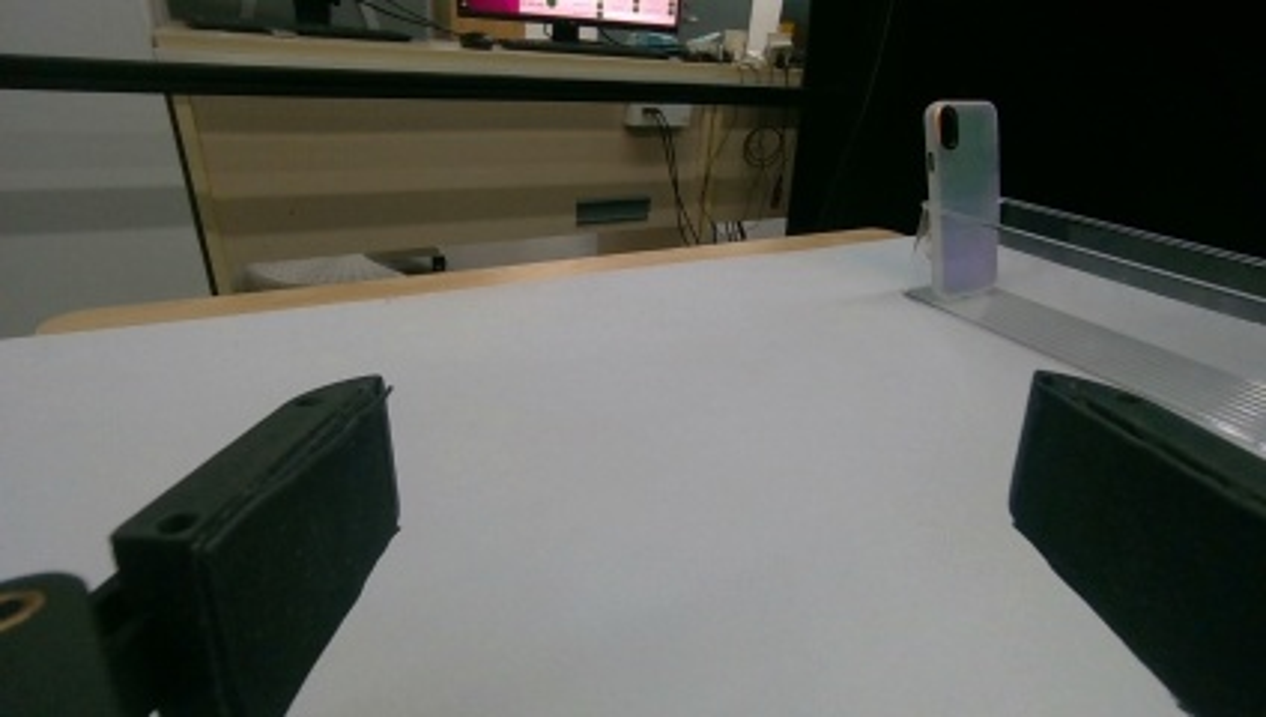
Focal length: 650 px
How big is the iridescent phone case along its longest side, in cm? 14.4 centimetres
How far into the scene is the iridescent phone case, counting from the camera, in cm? 48.6 centimetres
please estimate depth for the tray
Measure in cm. 41.3 centimetres
